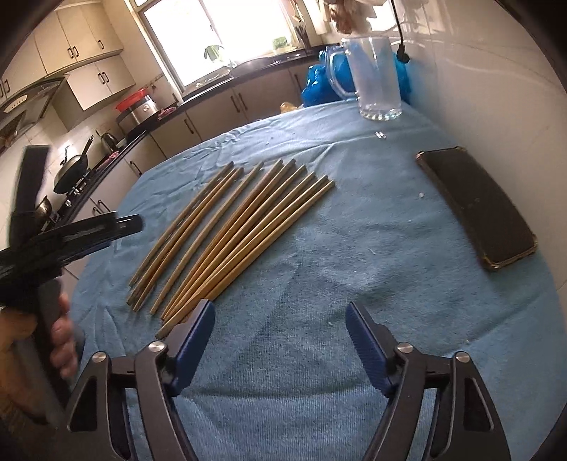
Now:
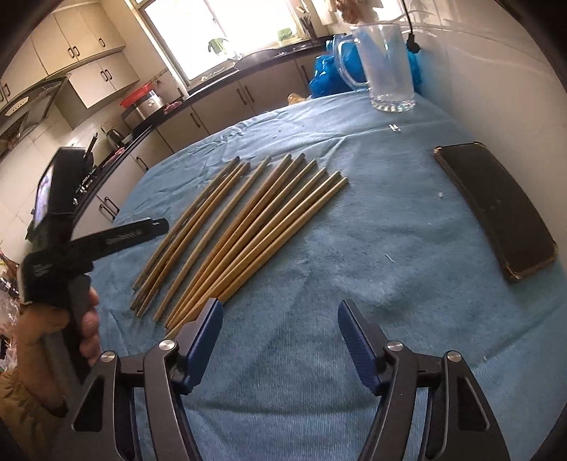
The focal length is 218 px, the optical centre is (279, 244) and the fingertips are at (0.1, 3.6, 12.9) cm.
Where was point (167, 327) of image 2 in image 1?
[163, 319]
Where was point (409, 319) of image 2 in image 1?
[391, 305]
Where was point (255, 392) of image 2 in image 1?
[248, 376]
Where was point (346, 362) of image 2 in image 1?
[333, 345]
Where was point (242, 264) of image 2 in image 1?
[235, 259]
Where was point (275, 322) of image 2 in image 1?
[267, 310]
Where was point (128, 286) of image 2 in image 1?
[124, 283]
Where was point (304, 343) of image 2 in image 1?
[294, 328]
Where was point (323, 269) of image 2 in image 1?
[311, 262]
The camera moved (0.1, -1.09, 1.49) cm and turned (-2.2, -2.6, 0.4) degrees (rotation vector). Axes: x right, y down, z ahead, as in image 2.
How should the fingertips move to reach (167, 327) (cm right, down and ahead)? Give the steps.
In image 1: (163, 319)
Lens distortion: too large to triangulate
Depth ≈ 17.3 cm
Right of the camera ≈ -10.4 cm
Down from the camera ≈ 7.7 cm
From the fingertips = (right, down, depth) - fingertips = (-10.4, 7.7, 17.3) - (0.1, 3.6, 12.9) = (-10.5, 4.1, 4.4) cm
Between the fingers? no
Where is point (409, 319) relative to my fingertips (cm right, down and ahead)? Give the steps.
In image 1: (391, 305)
Lens distortion: too large to triangulate
Depth ≈ 11.3 cm
Right of the camera ≈ 8.1 cm
Down from the camera ≈ 4.6 cm
From the fingertips = (right, down, depth) - fingertips = (8.1, 4.6, 11.3) - (0.1, 3.6, 12.9) = (8.0, 1.0, -1.6) cm
Between the fingers? no
